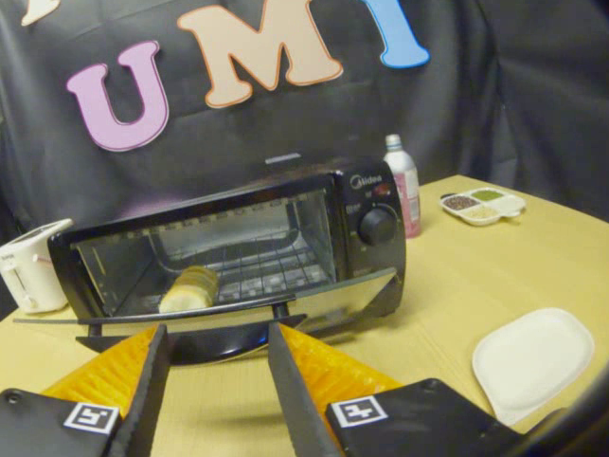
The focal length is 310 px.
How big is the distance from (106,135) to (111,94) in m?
0.13

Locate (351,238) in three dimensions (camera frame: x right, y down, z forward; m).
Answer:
(0.045, 0.011, 0.288)

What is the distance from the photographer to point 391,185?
0.908ft

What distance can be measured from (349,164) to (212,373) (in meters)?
0.29

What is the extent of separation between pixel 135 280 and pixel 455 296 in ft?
1.39

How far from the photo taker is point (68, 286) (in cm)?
24.1

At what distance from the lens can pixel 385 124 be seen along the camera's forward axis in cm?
75.9

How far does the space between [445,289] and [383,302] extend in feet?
0.45

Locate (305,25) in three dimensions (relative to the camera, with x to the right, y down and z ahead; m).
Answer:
(0.042, -0.566, 0.614)

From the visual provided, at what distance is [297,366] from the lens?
112 millimetres

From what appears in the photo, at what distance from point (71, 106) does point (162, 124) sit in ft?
0.98

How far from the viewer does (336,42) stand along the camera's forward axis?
2.123ft

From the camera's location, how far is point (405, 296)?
40.2cm

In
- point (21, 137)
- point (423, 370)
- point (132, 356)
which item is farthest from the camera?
point (21, 137)

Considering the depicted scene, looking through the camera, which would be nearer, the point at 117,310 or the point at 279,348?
the point at 279,348

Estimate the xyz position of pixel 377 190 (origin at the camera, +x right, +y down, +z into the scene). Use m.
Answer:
(0.067, -0.038, 0.274)

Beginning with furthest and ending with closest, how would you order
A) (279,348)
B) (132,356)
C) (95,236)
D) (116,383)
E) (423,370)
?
(423,370) > (95,236) > (279,348) > (132,356) > (116,383)

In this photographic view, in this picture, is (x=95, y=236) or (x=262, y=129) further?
(x=262, y=129)

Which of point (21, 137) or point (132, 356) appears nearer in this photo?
point (132, 356)

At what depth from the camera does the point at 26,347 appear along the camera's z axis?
320mm

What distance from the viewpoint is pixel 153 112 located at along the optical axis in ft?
2.15

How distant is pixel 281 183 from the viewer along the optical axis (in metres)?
0.26

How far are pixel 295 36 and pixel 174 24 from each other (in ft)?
1.01
